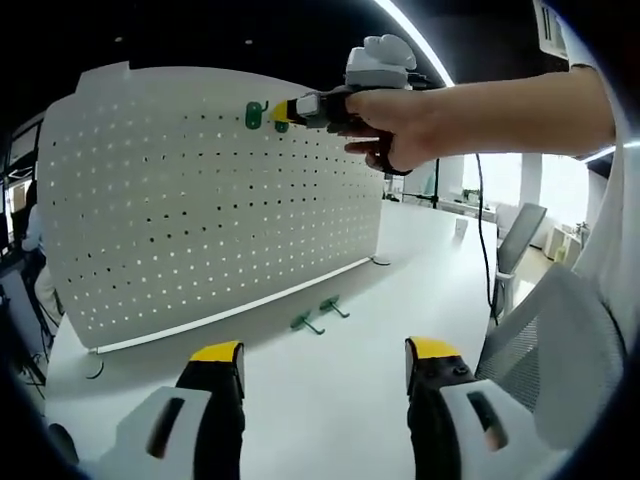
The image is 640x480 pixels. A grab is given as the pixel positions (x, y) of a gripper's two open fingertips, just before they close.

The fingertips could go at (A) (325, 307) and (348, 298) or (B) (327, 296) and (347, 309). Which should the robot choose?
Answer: B

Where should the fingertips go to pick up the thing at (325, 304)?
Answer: [[325, 296], [334, 314]]

